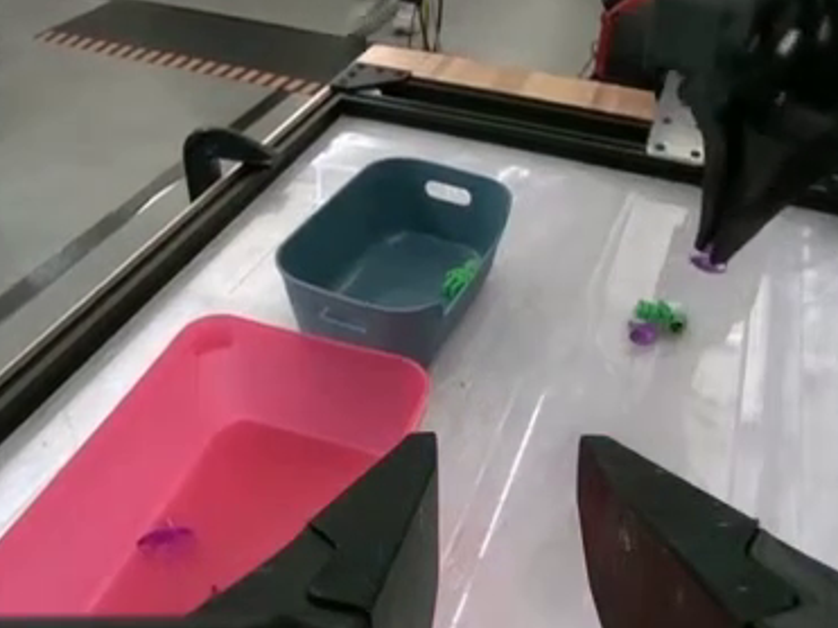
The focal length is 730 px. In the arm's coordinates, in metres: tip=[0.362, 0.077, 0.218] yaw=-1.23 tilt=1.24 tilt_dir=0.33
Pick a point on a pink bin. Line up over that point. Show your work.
Pink bin: pixel (265, 412)
Going straight down, the gripper lands: below the image
Offset right in the image: about -0.098 m
Offset up in the image: about 0.206 m
Image right, in the arm's axes = (cos(yaw), sin(yaw)) = (cos(-1.23), sin(-1.23)) = (0.334, -0.942)
Image up, in the arm's axes = (-sin(yaw), cos(yaw)) = (0.942, 0.334)
Move = offset right * image right + offset up * image up = -0.098 * (0.334, -0.942) + 0.206 * (0.942, 0.334) = (0.161, 0.161) m
Goal = tip + move = (0.362, 0.077) + (0.161, 0.161) = (0.523, 0.238) m
Length of the move = sqrt(0.161^2 + 0.161^2) = 0.228 m
Lined up before moving (within 0.02 m)? 0.228 >= 0.02, so no
